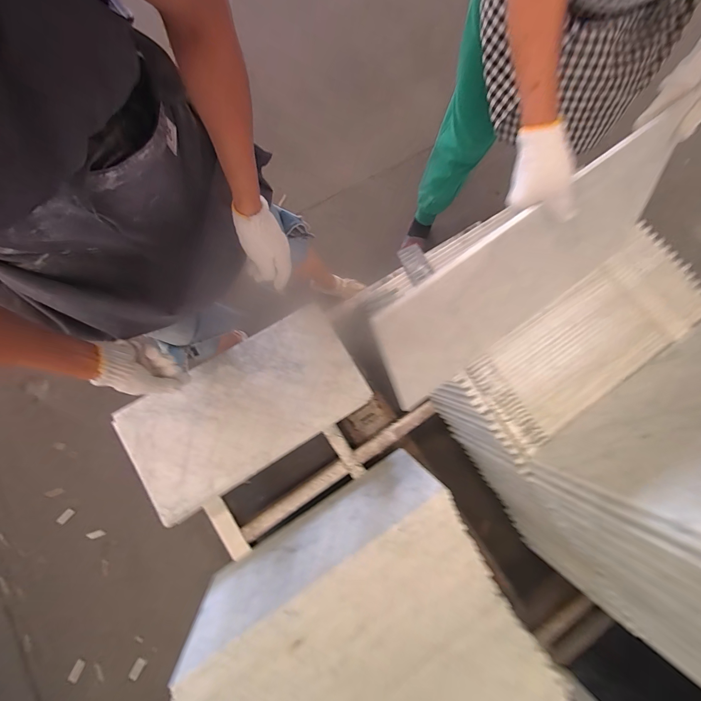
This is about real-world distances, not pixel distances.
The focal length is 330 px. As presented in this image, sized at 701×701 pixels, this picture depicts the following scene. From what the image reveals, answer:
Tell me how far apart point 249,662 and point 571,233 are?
0.927m

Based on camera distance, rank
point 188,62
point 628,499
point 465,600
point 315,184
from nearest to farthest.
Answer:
point 188,62 → point 628,499 → point 465,600 → point 315,184

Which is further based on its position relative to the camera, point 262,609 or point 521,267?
point 262,609

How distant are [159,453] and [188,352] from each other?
316 millimetres

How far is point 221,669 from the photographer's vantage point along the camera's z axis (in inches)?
22.93

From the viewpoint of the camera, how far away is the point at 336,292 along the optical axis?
3.825 ft

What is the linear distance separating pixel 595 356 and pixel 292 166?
1329 mm

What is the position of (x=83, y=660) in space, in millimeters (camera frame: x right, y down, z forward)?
(-799, 928, 984)

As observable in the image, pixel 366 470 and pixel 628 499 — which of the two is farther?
pixel 366 470

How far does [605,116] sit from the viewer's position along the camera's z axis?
66.9cm

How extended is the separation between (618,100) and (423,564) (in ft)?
3.234

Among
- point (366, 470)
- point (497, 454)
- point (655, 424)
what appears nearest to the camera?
point (655, 424)

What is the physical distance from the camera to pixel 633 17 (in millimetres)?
579

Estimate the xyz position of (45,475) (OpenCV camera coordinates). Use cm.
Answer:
(-99.5, 40.6, 107.2)

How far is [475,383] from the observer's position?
2.297ft

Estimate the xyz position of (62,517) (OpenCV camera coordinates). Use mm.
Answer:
(-917, 532, 1047)

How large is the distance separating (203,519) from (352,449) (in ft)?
1.836

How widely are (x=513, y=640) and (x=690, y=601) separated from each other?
30.9 centimetres

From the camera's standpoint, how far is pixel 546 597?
944 millimetres

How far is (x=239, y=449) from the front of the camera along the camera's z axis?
833 mm

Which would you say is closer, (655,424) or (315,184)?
(655,424)

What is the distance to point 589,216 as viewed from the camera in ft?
1.740

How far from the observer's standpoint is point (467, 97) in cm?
79.9
